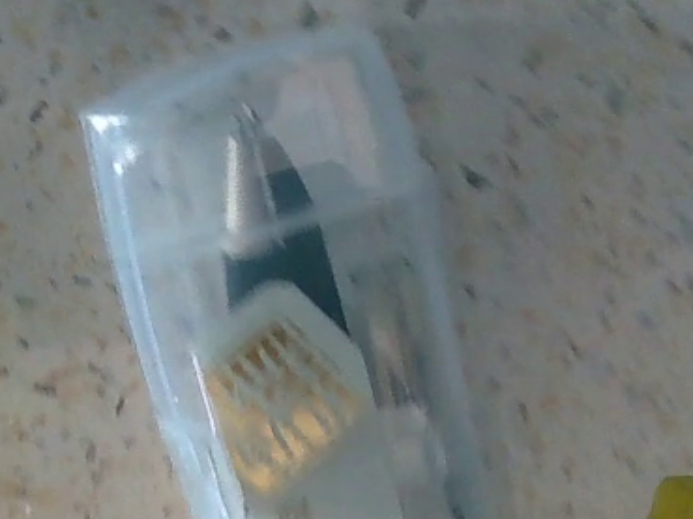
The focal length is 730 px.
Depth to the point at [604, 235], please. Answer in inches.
Roughly 5.0 in.
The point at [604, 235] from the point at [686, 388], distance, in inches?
Roughly 1.5 in.
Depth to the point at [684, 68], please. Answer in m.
Roughly 0.121 m.
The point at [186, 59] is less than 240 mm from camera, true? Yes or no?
Yes.
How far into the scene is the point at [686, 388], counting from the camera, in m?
Roughly 0.143 m.
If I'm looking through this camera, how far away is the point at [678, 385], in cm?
Roughly 14.2 cm.
